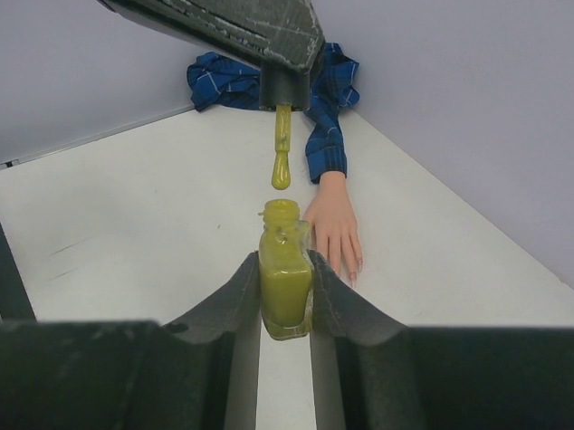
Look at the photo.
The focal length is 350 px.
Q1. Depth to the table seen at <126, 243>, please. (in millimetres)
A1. about 534 mm

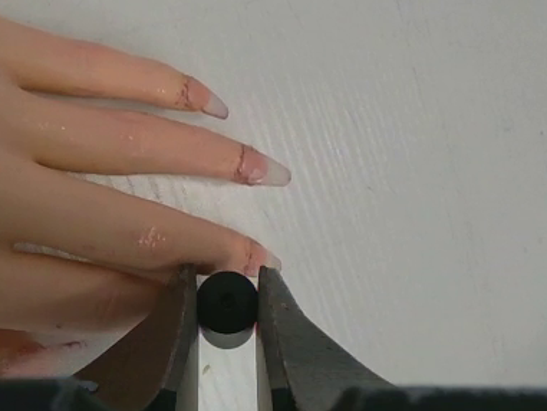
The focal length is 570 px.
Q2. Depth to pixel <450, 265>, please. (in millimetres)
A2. about 230 mm

